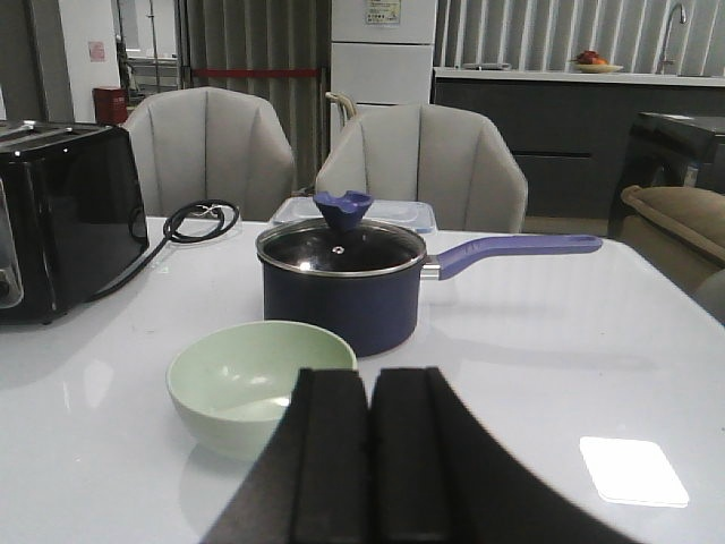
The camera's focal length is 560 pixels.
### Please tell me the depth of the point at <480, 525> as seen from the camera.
About 0.071 meters.

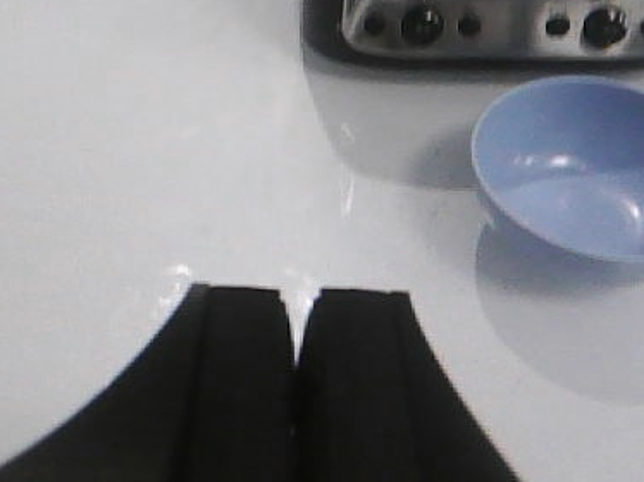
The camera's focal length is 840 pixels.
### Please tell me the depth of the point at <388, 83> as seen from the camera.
About 0.572 meters.

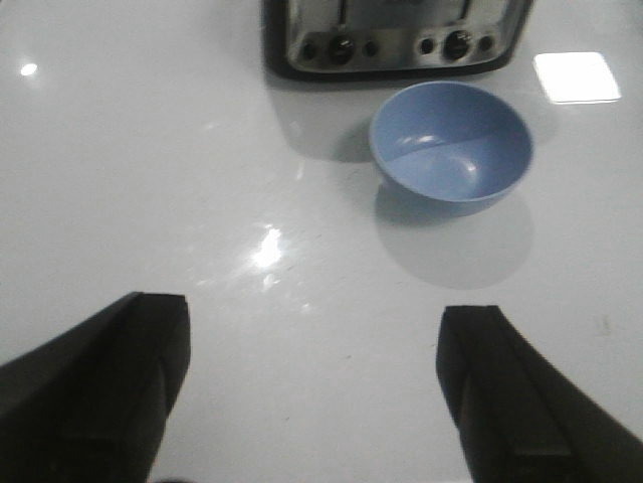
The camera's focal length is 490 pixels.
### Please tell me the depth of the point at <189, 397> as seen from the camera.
About 0.346 meters.

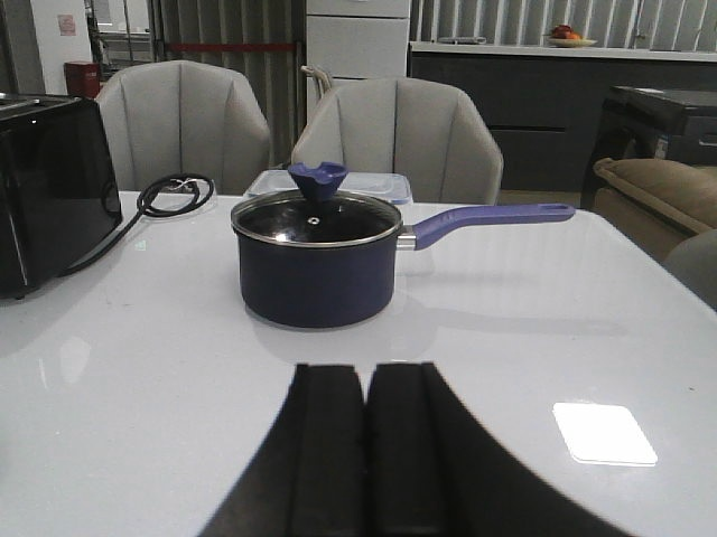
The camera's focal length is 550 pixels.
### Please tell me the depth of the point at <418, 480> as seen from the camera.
About 0.083 meters.

